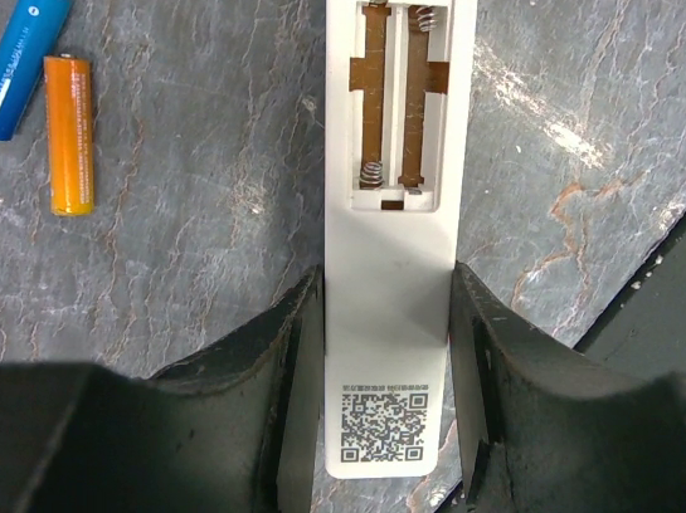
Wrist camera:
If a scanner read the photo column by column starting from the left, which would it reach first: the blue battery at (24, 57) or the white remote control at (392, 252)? the blue battery
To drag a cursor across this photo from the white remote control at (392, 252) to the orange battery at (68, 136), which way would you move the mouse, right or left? left
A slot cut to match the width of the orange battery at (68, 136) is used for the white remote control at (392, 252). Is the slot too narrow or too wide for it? too narrow
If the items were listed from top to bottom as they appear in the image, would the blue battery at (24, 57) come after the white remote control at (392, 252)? no
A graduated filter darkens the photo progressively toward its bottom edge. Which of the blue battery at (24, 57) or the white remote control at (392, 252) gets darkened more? the white remote control
